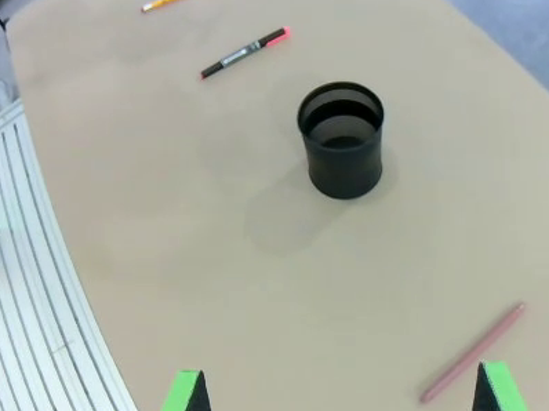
Looking at the picture, what's the actual width of the pen holder, in mm?
=> Around 71 millimeters
If you measured the pen holder with a tape, what would you get along its longest side, in mm?
=> Around 121 millimeters
